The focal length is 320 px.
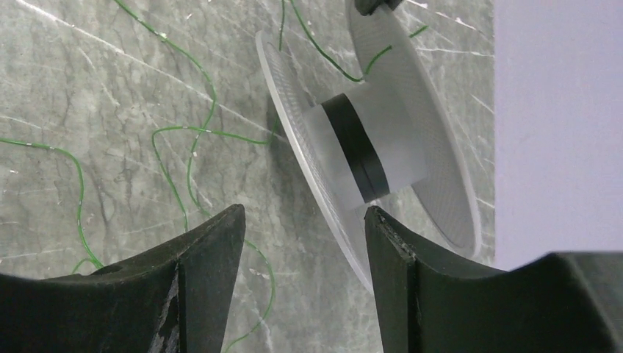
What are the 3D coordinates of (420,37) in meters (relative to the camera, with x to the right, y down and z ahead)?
(0.137, -0.182, 0.419)

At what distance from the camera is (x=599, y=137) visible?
0.403 metres

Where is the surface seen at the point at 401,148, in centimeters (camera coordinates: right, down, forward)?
(5.3, -1.7, 20.2)

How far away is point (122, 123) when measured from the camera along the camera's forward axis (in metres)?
0.243

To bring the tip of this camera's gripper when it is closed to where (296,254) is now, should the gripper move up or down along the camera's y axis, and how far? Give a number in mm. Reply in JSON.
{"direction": "down", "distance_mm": 61}

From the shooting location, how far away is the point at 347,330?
35.2cm

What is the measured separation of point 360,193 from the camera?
0.691ft

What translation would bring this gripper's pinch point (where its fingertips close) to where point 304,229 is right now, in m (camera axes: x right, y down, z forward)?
(-0.007, 0.037, 0.175)

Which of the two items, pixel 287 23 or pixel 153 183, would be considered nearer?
pixel 153 183

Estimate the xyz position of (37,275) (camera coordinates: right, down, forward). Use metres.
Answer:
(-0.191, 0.068, 0.215)

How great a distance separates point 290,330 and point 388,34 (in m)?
0.280

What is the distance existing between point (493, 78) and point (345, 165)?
0.432 meters

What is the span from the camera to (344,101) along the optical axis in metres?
0.210

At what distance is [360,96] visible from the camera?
20.8cm

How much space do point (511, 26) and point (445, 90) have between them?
17.7cm

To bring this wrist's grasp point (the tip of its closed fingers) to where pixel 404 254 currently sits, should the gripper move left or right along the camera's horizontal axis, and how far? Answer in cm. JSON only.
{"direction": "right", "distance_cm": 2.9}

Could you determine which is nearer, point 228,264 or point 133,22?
point 228,264

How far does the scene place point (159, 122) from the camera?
25.6 centimetres

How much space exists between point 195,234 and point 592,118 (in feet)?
1.665

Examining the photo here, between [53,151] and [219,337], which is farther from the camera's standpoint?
[53,151]

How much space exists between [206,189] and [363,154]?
0.147 meters

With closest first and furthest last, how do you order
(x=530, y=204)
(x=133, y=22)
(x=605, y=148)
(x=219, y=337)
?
1. (x=219, y=337)
2. (x=133, y=22)
3. (x=605, y=148)
4. (x=530, y=204)

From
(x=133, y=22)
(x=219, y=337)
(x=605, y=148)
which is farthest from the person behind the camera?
(x=605, y=148)

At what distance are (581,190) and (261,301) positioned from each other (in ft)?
1.414

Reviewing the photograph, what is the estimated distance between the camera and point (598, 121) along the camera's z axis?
40.5cm

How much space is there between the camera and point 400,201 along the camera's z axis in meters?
0.396

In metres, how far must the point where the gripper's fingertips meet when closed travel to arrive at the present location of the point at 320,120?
0.078
